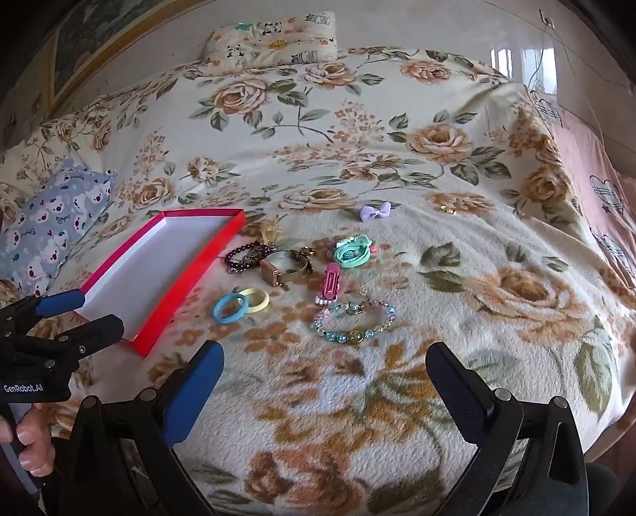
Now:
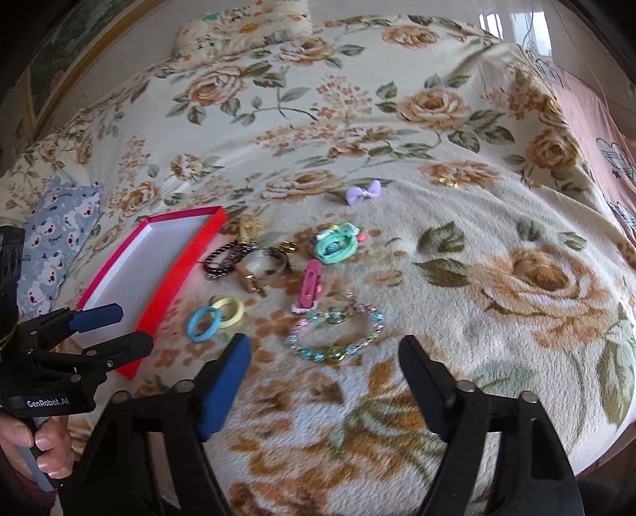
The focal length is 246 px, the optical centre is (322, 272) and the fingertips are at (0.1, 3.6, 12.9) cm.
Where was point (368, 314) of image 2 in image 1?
[382, 308]
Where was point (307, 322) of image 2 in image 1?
[329, 312]
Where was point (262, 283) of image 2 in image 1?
[284, 279]
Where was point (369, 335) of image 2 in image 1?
[383, 323]
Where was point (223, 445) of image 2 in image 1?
[249, 415]
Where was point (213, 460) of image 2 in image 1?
[238, 431]
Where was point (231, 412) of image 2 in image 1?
[258, 384]
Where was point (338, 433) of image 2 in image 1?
[360, 400]
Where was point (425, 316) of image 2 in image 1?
[428, 312]
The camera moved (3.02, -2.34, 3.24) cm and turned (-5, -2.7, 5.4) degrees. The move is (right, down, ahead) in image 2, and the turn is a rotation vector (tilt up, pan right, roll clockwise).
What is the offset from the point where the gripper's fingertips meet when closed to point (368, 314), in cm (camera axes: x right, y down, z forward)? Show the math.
In image 1: (382, 308)
Lens distortion: small
With the camera's turn undone = (382, 308) rotated by (5, 2.7, -5.4) degrees = (396, 280)
Shift in y = 280 − 314 = -34 px
Pixels from centre = 280 − 272 = 8 px
Depth = (focal length × move down − pixels from centre × move ahead) ÷ shift = (246 × (-2.34) − 8 × 3.24) ÷ (-34) = (-575.64 − 25.92) ÷ (-34) = -601.56 ÷ (-34) = 17.7 cm
Right of the camera = (x − centre x) × depth ÷ focal length = (368 − 322) × 17.7 ÷ 246 = 3.3 cm
Down from the camera = (y − centre y) × depth ÷ focal length = (314 − 272) × 17.7 ÷ 246 = 3.0 cm
From the fingertips = (right, down, depth) − fingertips = (3.3, 3.0, 17.7) − (0.1, 3.6, 12.9) = (3.2, -0.6, 4.8) cm
Between the fingers? no
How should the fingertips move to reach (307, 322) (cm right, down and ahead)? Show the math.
In image 1: (329, 312)
Lens distortion: small
With the camera's turn undone = (329, 312) rotated by (5, 2.7, -5.4) degrees = (343, 289)
Shift in x = 343 − 307 = 36 px
Pixels from centre = 343 − 322 = 21 px
Depth = (focal length × move right − pixels from centre × move ahead) ÷ shift = (246 × 3.02 − 21 × 3.24) ÷ 36 = (742.92 − 68.04) ÷ 36 = 674.88 ÷ 36 = 18.7 cm
Right of the camera = (x − centre x) × depth ÷ focal length = (307 − 322) × 18.7 ÷ 246 = -1.1 cm
Down from the camera = (y − centre y) × depth ÷ focal length = (322 − 272) × 18.7 ÷ 246 = 3.8 cm
From the fingertips = (right, down, depth) − fingertips = (-1.1, 3.8, 18.7) − (0.1, 3.6, 12.9) = (-1.2, 0.2, 5.8) cm
Between the fingers? no
